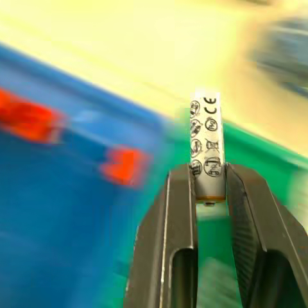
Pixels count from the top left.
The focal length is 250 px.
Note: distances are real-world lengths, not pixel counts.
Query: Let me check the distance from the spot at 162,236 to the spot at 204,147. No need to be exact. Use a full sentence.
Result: From the spot at 162,236 to the spot at 204,147 it is 5 cm.
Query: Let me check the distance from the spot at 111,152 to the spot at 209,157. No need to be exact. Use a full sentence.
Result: From the spot at 111,152 to the spot at 209,157 it is 14 cm.
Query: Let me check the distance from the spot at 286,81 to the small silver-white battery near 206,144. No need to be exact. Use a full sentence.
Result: From the spot at 286,81 to the small silver-white battery near 206,144 it is 27 cm.
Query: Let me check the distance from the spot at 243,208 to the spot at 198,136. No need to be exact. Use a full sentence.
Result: From the spot at 243,208 to the spot at 198,136 it is 4 cm.
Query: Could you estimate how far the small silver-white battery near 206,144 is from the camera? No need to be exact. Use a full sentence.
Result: The small silver-white battery near 206,144 is at a depth of 10 cm.
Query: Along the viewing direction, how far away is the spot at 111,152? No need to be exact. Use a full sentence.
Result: The spot at 111,152 is at a depth of 22 cm.
